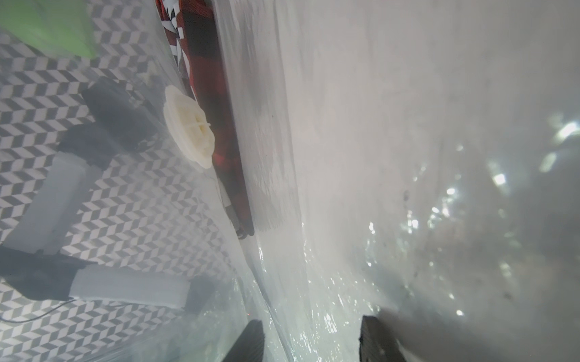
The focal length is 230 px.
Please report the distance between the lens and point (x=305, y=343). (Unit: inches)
The camera is separated from point (x=305, y=343) by 7.7 in.
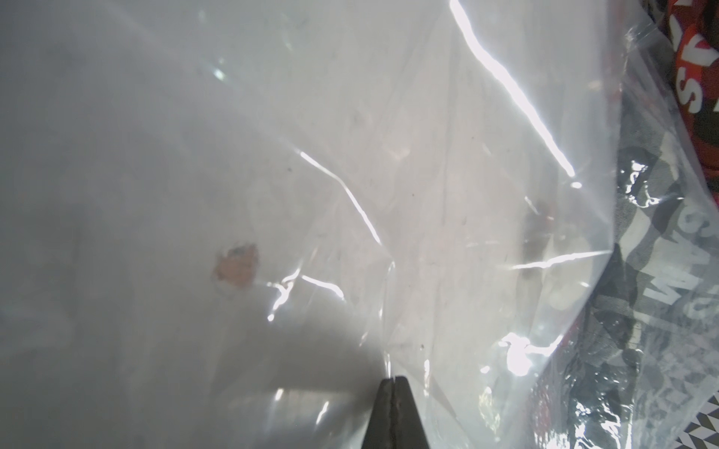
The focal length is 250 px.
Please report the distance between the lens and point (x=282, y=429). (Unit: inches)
The camera is separated from point (x=282, y=429) by 3.5 in.
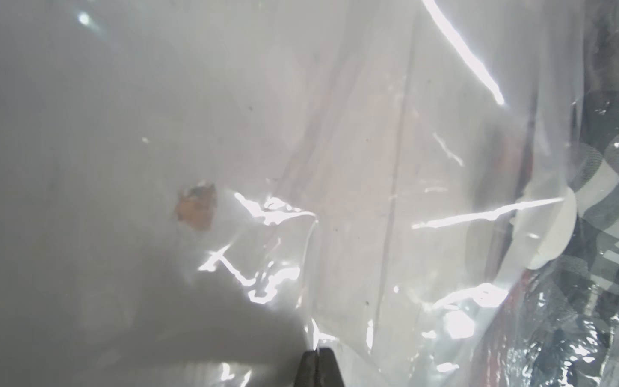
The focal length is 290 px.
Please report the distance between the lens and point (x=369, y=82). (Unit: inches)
The camera is separated from point (x=369, y=82) by 3.6 in.
